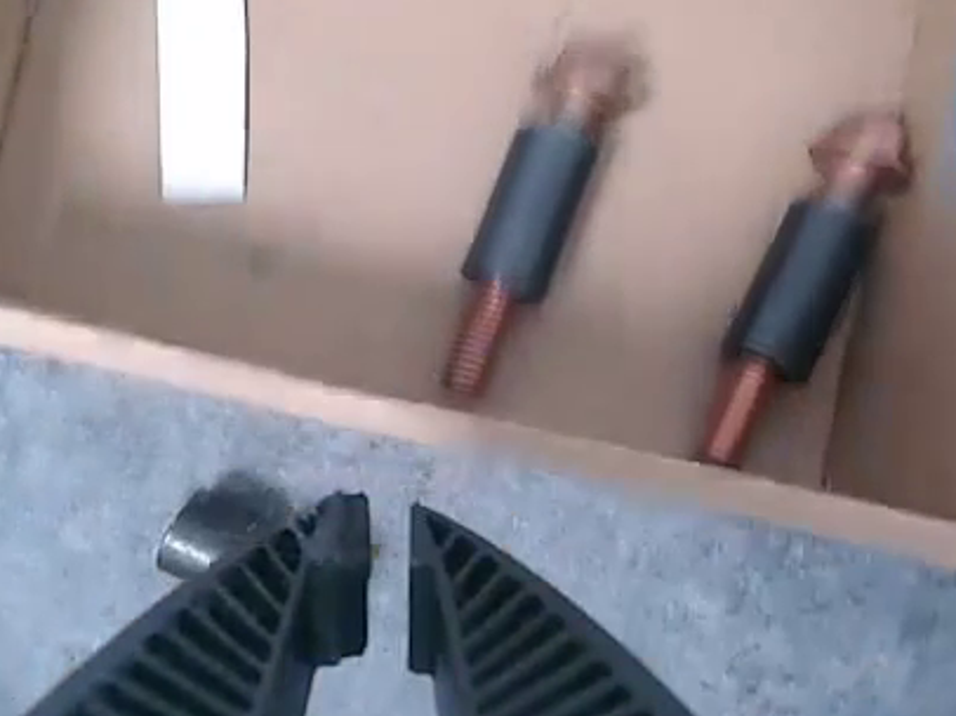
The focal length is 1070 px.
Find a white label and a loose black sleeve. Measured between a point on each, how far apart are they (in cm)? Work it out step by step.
White label: at (203, 74), depth ≈ 22.3 cm
Loose black sleeve: at (213, 528), depth ≈ 20.0 cm
Difference in the image plane ≈ 9.1 cm
Depth difference = 22.3 - 20.0 = 2.3 cm
Distance = √(difference in the image plane² + depth difference²) = √(9.1² + 2.3²) = 9.4 cm
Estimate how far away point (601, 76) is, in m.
0.215
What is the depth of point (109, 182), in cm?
22.1
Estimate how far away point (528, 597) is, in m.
0.110
